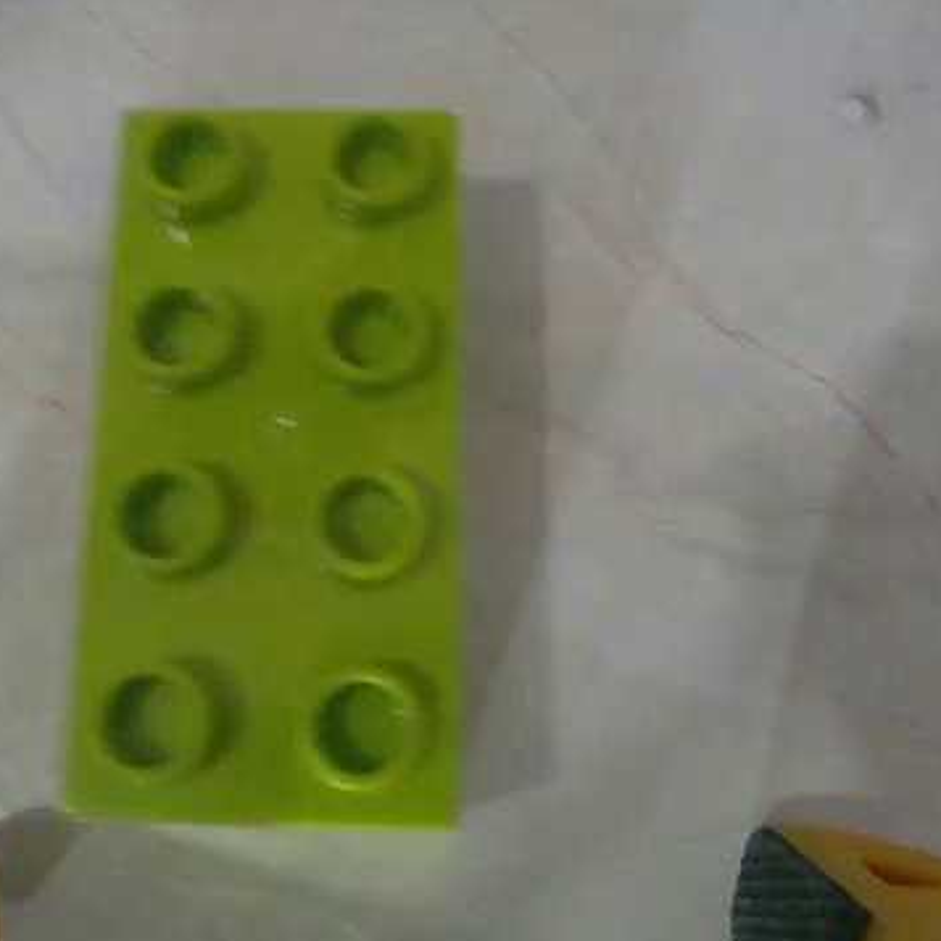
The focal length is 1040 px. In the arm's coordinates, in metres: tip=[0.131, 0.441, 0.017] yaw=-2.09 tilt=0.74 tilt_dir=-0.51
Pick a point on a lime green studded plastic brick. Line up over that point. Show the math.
Lime green studded plastic brick: pixel (270, 599)
Spot straight below the gripper: (365, 886)
Gap right in the image ≈ -0.007 m
Gap up in the image ≈ 0.024 m
Image right, in the arm's axes = (cos(yaw), sin(yaw)) = (cos(-2.09), sin(-2.09)) = (-0.496, -0.868)
Image up, in the arm's axes = (-sin(yaw), cos(yaw)) = (0.868, -0.496)
Move = gap right · image right + gap up · image up = -0.007 · (-0.496, -0.868) + 0.024 · (0.868, -0.496) = (0.024, -0.006) m
New position = tip + move = (0.131, 0.441) + (0.024, -0.006) = (0.155, 0.435) m
Length of the move = √(0.024² + (-0.006)²) = 0.025 m
Lined up already (within 0.02 m)? 0.025 ≥ 0.02, so no
